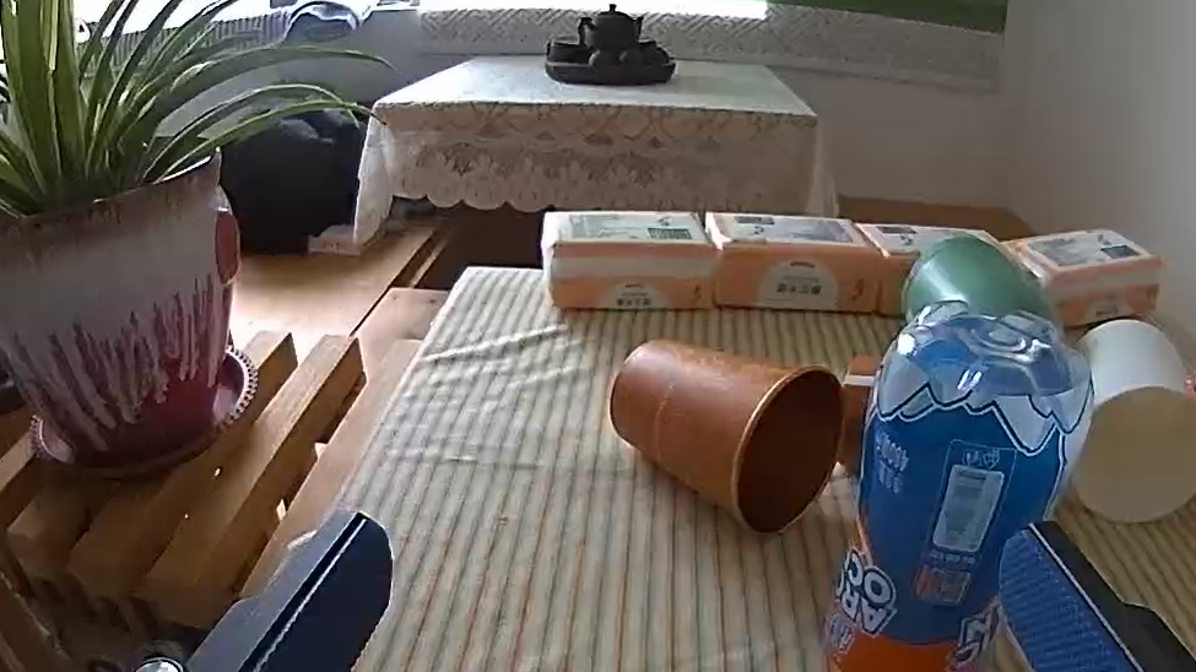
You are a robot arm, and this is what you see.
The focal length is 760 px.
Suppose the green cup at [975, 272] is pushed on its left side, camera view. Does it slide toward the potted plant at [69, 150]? no
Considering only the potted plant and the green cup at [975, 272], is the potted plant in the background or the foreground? the foreground
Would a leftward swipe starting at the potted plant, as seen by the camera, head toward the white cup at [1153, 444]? no
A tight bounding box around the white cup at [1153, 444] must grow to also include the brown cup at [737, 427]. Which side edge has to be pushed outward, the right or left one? left
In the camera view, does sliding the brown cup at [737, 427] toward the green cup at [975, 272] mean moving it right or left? right
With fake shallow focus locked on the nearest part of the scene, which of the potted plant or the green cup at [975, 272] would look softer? the green cup
